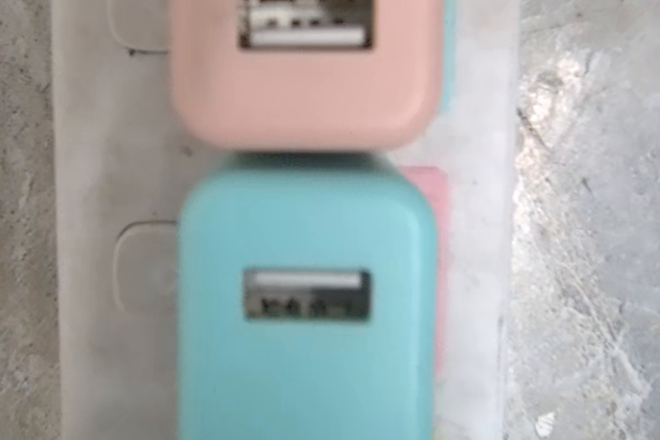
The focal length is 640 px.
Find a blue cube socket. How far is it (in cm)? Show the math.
Position in the image: (308, 236)
Endpoints: (179, 372), (431, 377)
Span in pixels = sqrt((431 - 179)^2 + (377 - 372)^2) = 252 px
Actual span ≈ 2.4 cm
Distance from the camera = focal length * actual span / span in pixels = 640 * 2.4 / 252 = 6.1 cm
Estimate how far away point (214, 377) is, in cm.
6.2
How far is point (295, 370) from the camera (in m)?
0.06
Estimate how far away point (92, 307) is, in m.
0.11
